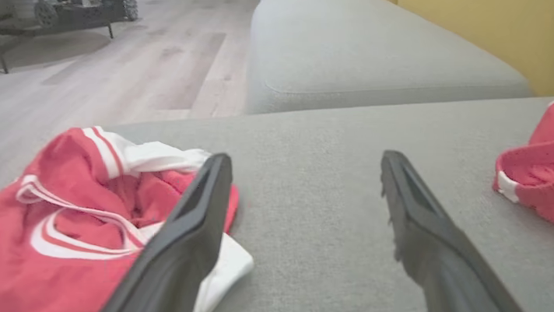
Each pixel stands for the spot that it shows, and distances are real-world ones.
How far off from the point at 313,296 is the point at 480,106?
14.31 inches

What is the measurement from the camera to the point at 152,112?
4.663ft

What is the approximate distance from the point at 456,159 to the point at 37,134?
1.355m

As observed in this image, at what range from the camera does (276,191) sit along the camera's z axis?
0.351 meters

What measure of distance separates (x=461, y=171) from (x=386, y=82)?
0.366 meters

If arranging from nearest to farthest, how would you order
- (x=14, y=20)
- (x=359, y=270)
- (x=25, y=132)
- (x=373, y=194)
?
(x=359, y=270) < (x=373, y=194) < (x=25, y=132) < (x=14, y=20)

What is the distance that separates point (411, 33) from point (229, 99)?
2.653 ft

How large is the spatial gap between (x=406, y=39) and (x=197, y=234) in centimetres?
86.9

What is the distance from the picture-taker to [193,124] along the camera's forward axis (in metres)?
0.490

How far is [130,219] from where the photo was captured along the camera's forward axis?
295 millimetres

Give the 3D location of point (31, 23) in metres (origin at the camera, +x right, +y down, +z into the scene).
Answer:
(-1.643, -0.881, 2.521)

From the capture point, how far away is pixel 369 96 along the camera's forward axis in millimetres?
684

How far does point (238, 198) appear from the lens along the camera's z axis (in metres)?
0.347

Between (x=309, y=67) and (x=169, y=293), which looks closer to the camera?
(x=169, y=293)

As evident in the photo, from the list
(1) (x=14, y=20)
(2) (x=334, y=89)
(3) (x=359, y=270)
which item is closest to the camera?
(3) (x=359, y=270)

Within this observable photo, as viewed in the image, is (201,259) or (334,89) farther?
(334,89)

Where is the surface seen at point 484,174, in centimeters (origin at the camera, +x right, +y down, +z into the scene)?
(19.4, 1.8, 35.1)

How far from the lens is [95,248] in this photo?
23.7 centimetres

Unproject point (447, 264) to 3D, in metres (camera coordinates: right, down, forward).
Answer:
(0.032, 0.020, 0.073)

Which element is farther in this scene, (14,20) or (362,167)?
(14,20)

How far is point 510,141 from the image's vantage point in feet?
1.298

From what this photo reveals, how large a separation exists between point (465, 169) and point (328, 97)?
1.161 ft

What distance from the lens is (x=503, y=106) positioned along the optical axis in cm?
48.5
